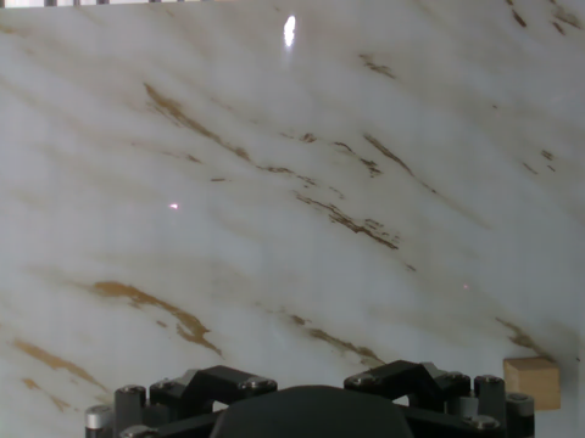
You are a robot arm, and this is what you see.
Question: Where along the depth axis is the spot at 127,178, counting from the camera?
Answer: About 17.0 inches from the camera.

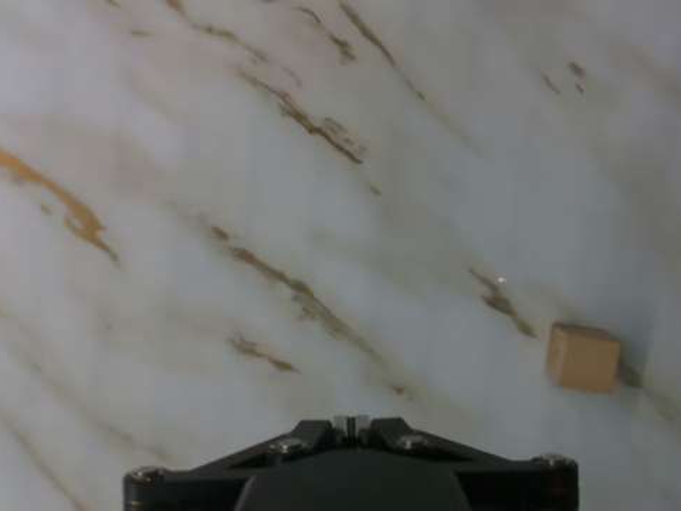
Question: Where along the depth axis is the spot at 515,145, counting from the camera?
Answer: About 14.8 inches from the camera.

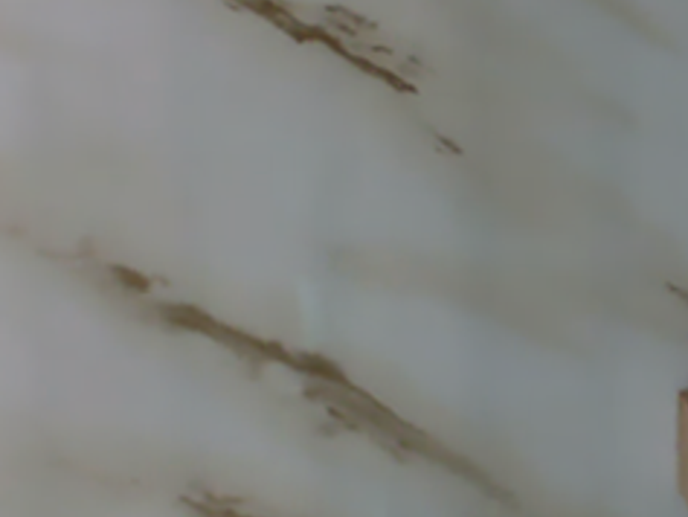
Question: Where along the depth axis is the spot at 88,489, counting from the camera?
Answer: About 15.5 inches from the camera.

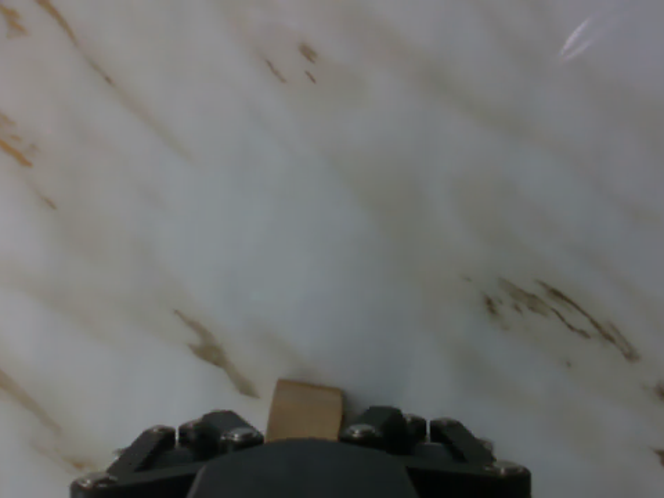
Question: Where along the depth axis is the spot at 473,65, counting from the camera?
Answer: About 11.2 inches from the camera.

